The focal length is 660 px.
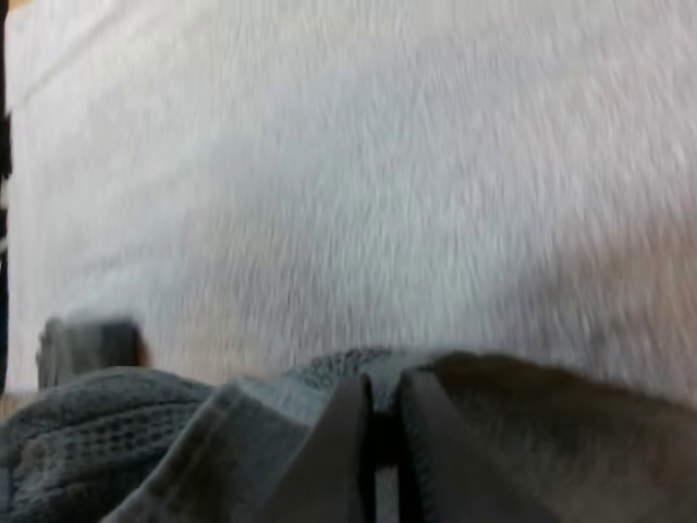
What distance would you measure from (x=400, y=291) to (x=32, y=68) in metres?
0.552

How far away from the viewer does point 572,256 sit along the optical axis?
1.055 ft

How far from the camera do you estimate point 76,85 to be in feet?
2.145

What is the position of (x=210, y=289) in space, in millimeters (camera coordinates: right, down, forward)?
(-109, 13, 497)

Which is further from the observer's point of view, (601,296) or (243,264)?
(243,264)

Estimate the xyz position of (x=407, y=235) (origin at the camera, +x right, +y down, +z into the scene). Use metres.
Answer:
(0.030, -0.021, 0.385)

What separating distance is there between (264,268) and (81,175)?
0.276 m

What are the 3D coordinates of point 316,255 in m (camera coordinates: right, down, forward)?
(-0.026, -0.011, 0.430)

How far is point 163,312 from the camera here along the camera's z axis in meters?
0.532

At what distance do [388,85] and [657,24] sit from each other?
154 millimetres

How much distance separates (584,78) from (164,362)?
0.368m

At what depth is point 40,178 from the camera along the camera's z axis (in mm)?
687

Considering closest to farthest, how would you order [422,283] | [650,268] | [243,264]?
[650,268] → [422,283] → [243,264]

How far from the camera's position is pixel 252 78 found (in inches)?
19.19

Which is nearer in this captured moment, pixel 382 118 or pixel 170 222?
pixel 382 118

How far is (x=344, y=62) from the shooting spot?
430mm

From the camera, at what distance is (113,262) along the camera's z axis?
0.585 m

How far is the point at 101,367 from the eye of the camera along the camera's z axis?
525 millimetres

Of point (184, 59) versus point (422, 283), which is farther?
point (184, 59)

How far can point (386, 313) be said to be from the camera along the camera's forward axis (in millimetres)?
390

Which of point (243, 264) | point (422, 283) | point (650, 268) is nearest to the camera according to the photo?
point (650, 268)

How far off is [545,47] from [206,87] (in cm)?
28.0

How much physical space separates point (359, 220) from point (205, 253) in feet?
0.497
